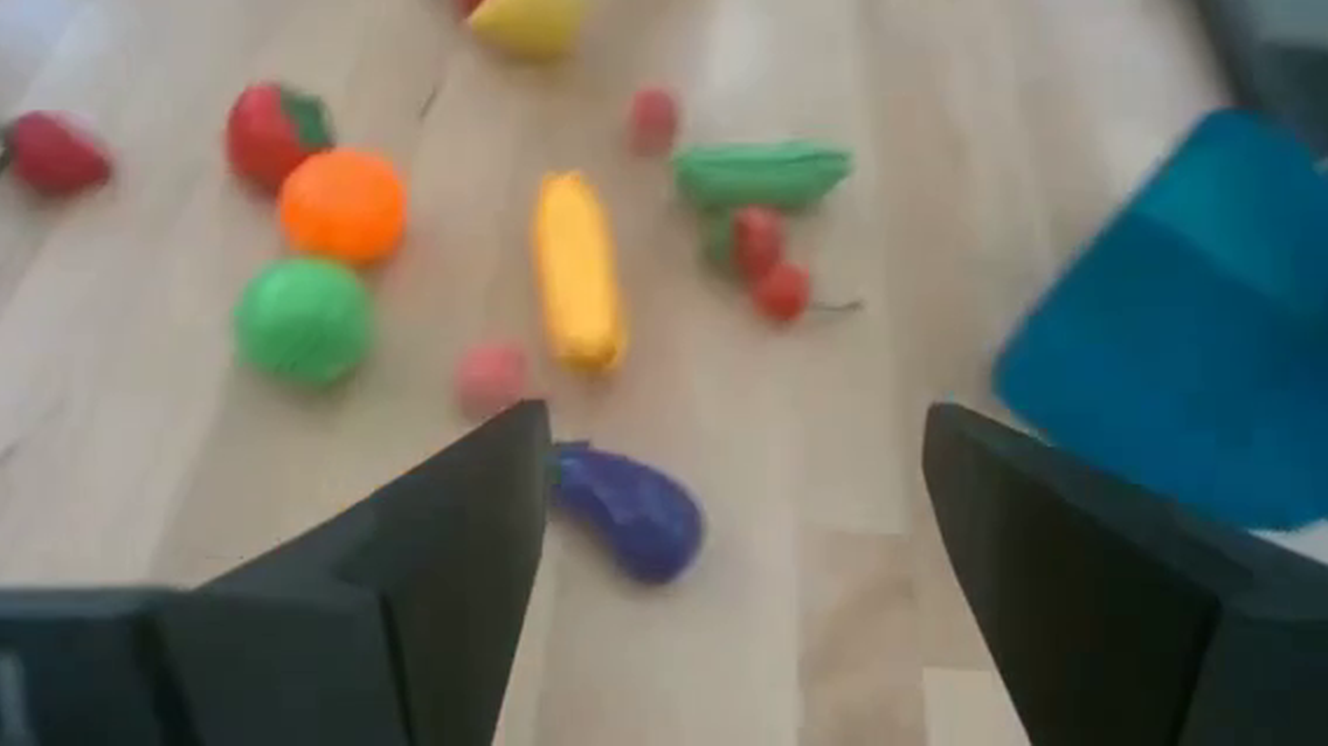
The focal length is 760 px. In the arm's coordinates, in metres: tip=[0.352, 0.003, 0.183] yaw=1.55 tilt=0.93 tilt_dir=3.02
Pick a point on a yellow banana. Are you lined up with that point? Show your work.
Yellow banana: at (578, 300)
Going straight down, the gripper lands at: (610, 663)
Error right in the image ≈ -0.020 m
Error up in the image ≈ 0.133 m
Image right, in the arm's axes = (cos(yaw), sin(yaw)) = (cos(1.55), sin(1.55)) = (0.021, 1.000)
Image up, in the arm's axes = (-sin(yaw), cos(yaw)) = (-1.000, 0.021)
Move = error right * image right + error up * image up = -0.020 * (0.021, 1.000) + 0.133 * (-1.000, 0.021) = (-0.133, -0.017) m
Target = tip + move = (0.352, 0.003) + (-0.133, -0.017) = (0.219, -0.014) m
Length of the move = sqrt((-0.133)^2 + (-0.017)^2) = 0.134 m
Lined up (within 0.02 m)? 0.134 >= 0.02, so no
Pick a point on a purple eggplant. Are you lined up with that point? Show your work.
Purple eggplant: at (616, 492)
Going straight down, the gripper lands at: (610, 663)
Error right in the image ≈ -0.002 m
Error up in the image ≈ 0.054 m
Image right, in the arm's axes = (cos(yaw), sin(yaw)) = (cos(1.55), sin(1.55)) = (0.021, 1.000)
Image up, in the arm's axes = (-sin(yaw), cos(yaw)) = (-1.000, 0.021)
Move = error right * image right + error up * image up = -0.002 * (0.021, 1.000) + 0.054 * (-1.000, 0.021) = (-0.054, -0.001) m
Target = tip + move = (0.352, 0.003) + (-0.054, -0.001) = (0.298, 0.002) m
Length of the move = sqrt((-0.054)^2 + (-0.001)^2) = 0.054 m
Lined up (within 0.02 m)? 0.054 >= 0.02, so no
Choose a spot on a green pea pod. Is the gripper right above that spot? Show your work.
Green pea pod: at (786, 174)
Going straight down, the gripper lands at: (610, 663)
Error right in the image ≈ 0.077 m
Error up in the image ≈ 0.217 m
Image right, in the arm's axes = (cos(yaw), sin(yaw)) = (cos(1.55), sin(1.55)) = (0.021, 1.000)
Image up, in the arm's axes = (-sin(yaw), cos(yaw)) = (-1.000, 0.021)
Move = error right * image right + error up * image up = 0.077 * (0.021, 1.000) + 0.217 * (-1.000, 0.021) = (-0.215, 0.082) m
Target = tip + move = (0.352, 0.003) + (-0.215, 0.082) = (0.137, 0.085) m
Length of the move = sqrt((-0.215)^2 + 0.082^2) = 0.230 m
Lined up (within 0.02 m)? 0.230 >= 0.02, so no
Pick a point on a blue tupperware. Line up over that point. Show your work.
Blue tupperware: at (1202, 358)
Going straight down, the gripper lands at: (610, 663)
Error right in the image ≈ 0.298 m
Error up in the image ≈ 0.147 m
Image right, in the arm's axes = (cos(yaw), sin(yaw)) = (cos(1.55), sin(1.55)) = (0.021, 1.000)
Image up, in the arm's axes = (-sin(yaw), cos(yaw)) = (-1.000, 0.021)
Move = error right * image right + error up * image up = 0.298 * (0.021, 1.000) + 0.147 * (-1.000, 0.021) = (-0.141, 0.301) m
Target = tip + move = (0.352, 0.003) + (-0.141, 0.301) = (0.211, 0.304) m
Length of the move = sqrt((-0.141)^2 + 0.301^2) = 0.332 m
Already lined up (within 0.02 m)? 0.332 >= 0.02, so no
